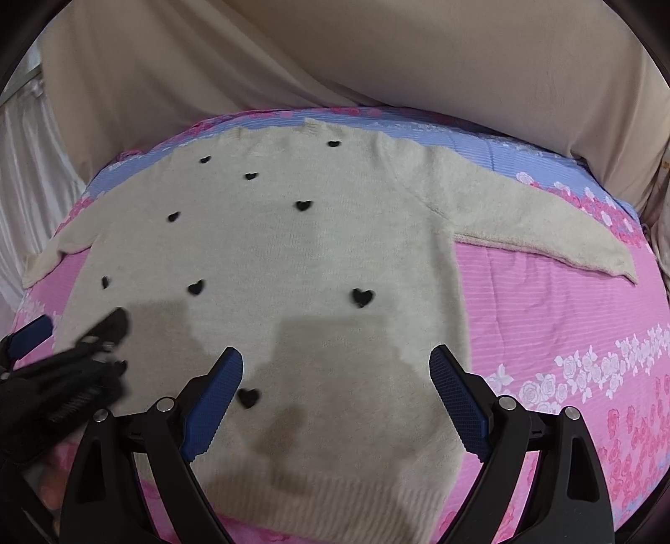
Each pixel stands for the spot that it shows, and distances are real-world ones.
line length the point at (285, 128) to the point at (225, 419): 42.4 cm
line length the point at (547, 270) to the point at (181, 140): 73.4 cm
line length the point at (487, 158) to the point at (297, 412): 44.1 cm
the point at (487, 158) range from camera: 33.4 cm
